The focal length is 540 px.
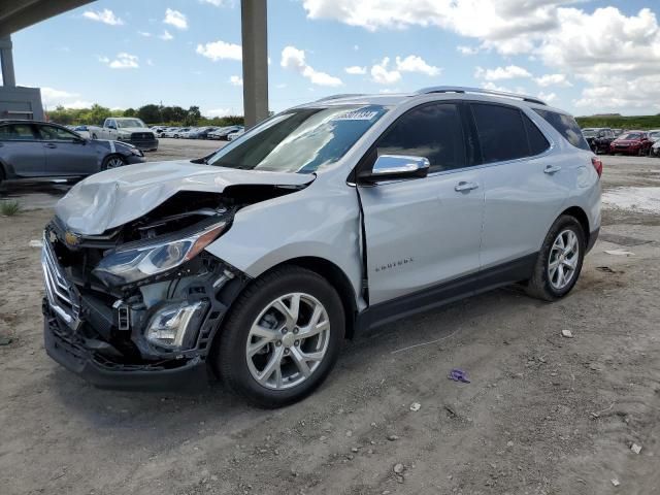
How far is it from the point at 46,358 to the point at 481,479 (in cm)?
296

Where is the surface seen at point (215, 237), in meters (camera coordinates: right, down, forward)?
(-0.58, -0.05, 2.70)

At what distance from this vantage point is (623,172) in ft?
63.0

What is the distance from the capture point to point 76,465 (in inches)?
103

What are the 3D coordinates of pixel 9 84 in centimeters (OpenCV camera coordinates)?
(-2538, -1295, 4256)

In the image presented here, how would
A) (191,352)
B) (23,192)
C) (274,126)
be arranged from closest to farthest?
1. (191,352)
2. (274,126)
3. (23,192)

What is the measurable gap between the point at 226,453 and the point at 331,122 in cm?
225

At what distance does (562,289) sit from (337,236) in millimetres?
2785

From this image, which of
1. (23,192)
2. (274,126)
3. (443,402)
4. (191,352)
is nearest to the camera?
(191,352)

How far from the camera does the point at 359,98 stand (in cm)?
405

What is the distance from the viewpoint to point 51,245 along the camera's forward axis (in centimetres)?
334

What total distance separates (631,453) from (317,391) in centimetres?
171

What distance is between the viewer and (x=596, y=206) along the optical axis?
508cm

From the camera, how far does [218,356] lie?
2.78m

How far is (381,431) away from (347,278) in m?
0.88

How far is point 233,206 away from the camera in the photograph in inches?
116

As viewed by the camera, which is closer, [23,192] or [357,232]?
[357,232]

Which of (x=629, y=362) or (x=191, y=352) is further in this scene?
(x=629, y=362)

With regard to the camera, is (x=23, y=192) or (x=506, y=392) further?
(x=23, y=192)

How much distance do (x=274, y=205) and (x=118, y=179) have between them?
109 centimetres

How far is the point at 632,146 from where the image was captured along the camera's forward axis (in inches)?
1195

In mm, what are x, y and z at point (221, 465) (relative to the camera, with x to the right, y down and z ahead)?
(-531, 1065, 2623)

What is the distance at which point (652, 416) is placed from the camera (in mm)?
3041
